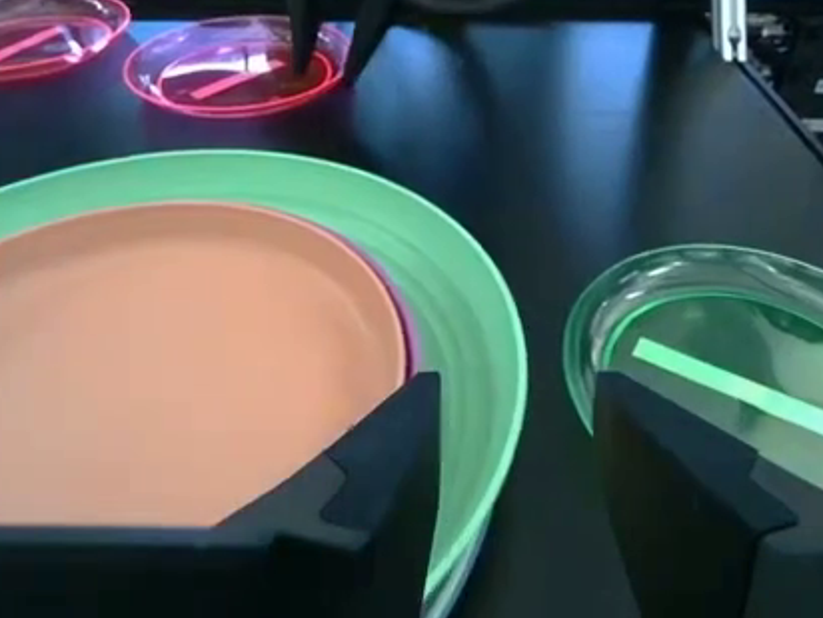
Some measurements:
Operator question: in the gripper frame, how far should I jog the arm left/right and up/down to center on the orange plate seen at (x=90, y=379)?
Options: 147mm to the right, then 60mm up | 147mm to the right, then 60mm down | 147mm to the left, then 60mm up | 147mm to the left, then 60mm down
147mm to the left, then 60mm down
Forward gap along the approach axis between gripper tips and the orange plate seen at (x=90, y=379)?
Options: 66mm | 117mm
117mm
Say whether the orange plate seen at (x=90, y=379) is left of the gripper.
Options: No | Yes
Yes
